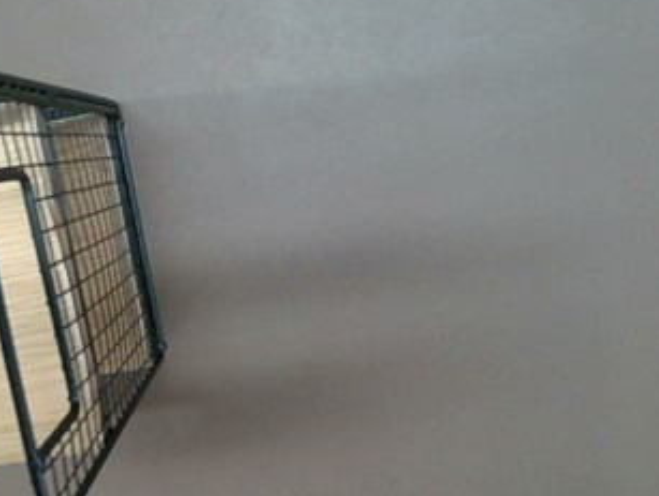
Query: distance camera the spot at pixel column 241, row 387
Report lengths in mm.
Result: 511
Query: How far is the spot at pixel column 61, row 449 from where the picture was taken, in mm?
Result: 285
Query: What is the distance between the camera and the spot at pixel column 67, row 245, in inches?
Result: 13.4
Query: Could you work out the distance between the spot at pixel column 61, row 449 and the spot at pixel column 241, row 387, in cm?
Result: 23.0
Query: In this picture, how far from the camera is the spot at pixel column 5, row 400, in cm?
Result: 34.4
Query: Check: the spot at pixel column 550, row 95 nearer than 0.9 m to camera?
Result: Yep
